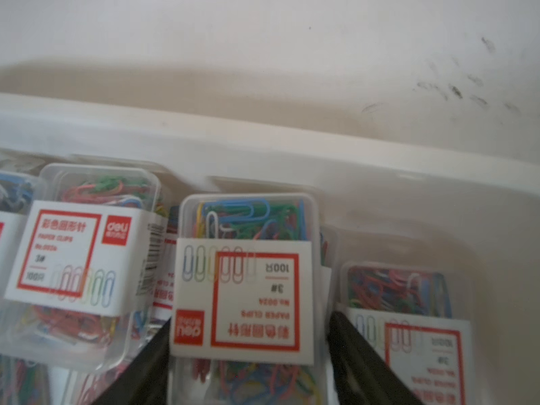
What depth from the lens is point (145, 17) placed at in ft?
0.555

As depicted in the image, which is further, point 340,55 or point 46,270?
point 340,55

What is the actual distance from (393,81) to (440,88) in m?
0.027

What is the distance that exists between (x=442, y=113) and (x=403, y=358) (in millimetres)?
130

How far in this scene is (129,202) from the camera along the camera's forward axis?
9.9 centimetres

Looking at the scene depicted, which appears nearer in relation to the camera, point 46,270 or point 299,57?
point 46,270

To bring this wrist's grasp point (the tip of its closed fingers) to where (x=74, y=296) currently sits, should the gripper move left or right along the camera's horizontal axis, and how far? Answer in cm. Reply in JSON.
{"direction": "left", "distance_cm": 7.2}

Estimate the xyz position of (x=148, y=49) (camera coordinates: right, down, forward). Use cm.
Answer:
(-9.2, -10.8, 16.3)

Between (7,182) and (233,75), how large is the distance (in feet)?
0.444

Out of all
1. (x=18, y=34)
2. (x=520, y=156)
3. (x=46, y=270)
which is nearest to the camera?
(x=46, y=270)

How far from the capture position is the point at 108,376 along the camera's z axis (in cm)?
9.6

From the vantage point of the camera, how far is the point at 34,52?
0.548 ft

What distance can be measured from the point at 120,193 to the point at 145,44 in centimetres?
12.8

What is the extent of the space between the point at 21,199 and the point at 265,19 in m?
0.179

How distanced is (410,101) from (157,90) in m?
0.168

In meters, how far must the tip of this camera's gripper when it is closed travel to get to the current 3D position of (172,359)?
0.033

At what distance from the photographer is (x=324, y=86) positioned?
0.493 ft

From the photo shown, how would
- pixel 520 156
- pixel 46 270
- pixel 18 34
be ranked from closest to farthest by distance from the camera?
1. pixel 46 270
2. pixel 520 156
3. pixel 18 34

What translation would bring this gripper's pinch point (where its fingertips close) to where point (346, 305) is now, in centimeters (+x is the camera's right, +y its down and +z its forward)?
(3.9, -0.7, 0.6)

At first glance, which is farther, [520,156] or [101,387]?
[520,156]

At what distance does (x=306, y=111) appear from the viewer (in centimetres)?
14.7

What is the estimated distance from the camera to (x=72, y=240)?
0.089m

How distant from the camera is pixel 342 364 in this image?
3.49 inches

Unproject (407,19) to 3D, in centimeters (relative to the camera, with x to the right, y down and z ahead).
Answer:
(9.2, -11.6, 15.8)

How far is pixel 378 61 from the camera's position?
0.153 metres

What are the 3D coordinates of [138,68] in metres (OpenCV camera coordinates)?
(-0.098, -0.093, 0.160)

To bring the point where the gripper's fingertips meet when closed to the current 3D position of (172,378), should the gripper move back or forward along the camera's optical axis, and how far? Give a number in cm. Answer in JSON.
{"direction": "back", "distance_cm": 1.8}
